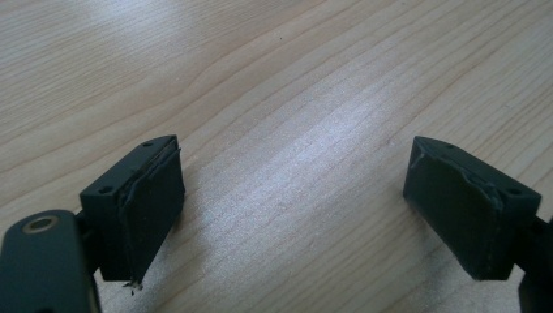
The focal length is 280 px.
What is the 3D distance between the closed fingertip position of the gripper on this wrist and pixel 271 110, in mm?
26

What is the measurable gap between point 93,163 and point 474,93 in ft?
0.53

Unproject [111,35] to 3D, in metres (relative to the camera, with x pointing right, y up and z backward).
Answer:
(-0.079, 0.058, -0.135)

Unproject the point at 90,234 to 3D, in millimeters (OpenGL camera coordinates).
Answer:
(-42, -17, -63)

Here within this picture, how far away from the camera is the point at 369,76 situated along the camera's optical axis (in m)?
0.13

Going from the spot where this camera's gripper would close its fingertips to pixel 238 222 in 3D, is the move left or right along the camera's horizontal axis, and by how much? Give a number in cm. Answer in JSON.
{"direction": "left", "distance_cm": 2.4}

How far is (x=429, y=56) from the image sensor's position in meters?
0.13

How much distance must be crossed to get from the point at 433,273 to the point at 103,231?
0.10 m

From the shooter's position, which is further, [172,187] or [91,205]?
[172,187]

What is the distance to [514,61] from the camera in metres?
0.13

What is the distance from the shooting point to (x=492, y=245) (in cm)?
6.4

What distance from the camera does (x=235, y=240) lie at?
98mm

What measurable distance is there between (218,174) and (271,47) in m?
0.07

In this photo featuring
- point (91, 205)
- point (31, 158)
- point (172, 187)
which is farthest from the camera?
point (31, 158)

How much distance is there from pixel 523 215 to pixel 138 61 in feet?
0.48

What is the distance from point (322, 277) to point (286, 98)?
72 mm

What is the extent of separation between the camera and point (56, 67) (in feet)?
0.42

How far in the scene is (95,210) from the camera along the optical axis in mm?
63

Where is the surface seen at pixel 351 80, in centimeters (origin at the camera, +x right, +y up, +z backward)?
(3.4, 3.4, -12.7)

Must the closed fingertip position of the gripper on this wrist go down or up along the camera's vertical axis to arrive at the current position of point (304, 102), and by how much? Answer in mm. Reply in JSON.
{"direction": "up", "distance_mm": 25}

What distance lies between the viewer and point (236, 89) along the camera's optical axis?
12.4 centimetres

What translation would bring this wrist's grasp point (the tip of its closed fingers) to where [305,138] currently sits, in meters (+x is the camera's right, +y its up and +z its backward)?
(0.002, 0.009, -0.003)

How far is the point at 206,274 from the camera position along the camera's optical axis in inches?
3.68

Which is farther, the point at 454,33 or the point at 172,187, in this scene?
the point at 454,33

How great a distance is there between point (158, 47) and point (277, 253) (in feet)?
0.35

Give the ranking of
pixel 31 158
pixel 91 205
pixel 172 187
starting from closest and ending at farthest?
pixel 91 205, pixel 172 187, pixel 31 158

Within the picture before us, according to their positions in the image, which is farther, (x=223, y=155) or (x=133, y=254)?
(x=223, y=155)
